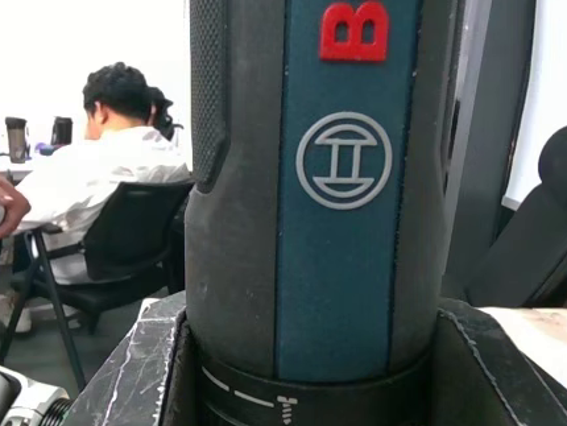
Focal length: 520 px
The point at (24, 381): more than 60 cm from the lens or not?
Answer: no
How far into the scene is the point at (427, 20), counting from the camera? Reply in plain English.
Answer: 6.3 cm, roughly.
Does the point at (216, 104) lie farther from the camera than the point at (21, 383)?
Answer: no
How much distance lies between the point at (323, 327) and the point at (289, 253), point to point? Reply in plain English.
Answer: Close to 1.1 cm.
